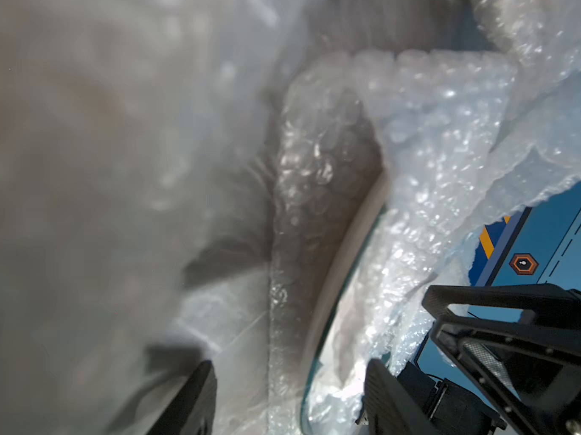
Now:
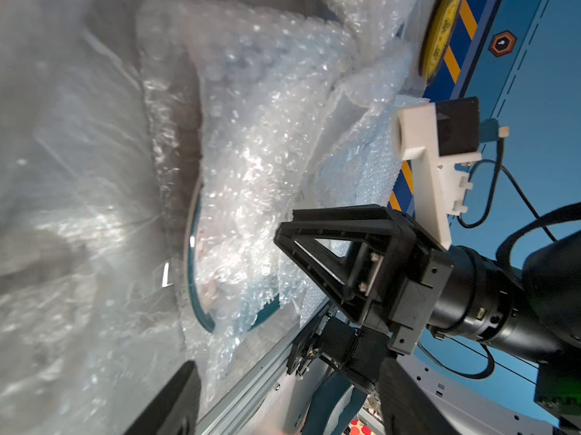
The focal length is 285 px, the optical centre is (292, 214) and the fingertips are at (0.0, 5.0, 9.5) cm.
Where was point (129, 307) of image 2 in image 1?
[222, 415]
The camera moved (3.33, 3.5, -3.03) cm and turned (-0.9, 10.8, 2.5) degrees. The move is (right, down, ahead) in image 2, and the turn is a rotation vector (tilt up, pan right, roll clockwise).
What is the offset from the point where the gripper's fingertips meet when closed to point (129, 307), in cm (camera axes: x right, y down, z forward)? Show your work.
Match in image 1: (222, 415)
Lens distortion: small
With the camera's turn undone = (222, 415) rotated by (0.9, -10.8, -2.5) degrees = (172, 425)
Shift in y = 425 - 307 = 118 px
Pixels from centre = 425 - 214 = 211 px
Depth = (focal length × move down - pixels from centre × move ahead) / shift = (285 × 3.5 - 211 × (-3.03)) / 118 = (997.5 - (-639.33)) / 118 = 1636.83 / 118 = 13.9 cm
Right of the camera ≈ -7.9 cm
Down from the camera ≈ 4.3 cm
Offset = (right, down, depth) - fingertips = (-7.9, 4.3, 13.9) - (0.0, 5.0, 9.5) = (-7.9, -0.7, 4.4) cm
Would closing now pinch that exact spot? no
